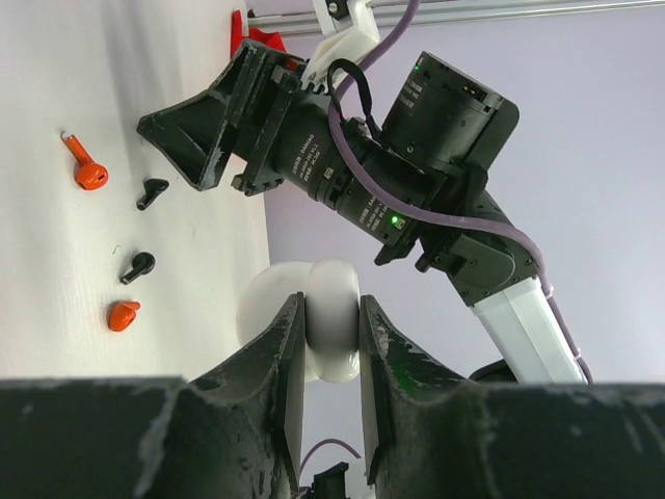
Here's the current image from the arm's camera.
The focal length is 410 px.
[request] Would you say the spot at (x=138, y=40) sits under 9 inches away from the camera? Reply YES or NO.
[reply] NO
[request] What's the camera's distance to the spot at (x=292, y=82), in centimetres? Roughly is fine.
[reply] approximately 25 centimetres
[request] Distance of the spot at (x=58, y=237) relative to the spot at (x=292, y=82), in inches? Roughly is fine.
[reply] approximately 6 inches
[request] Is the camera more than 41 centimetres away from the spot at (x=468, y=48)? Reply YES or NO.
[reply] YES
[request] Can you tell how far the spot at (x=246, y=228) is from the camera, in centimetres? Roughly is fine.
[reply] approximately 61 centimetres
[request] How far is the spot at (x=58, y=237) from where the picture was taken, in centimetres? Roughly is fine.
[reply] approximately 21 centimetres
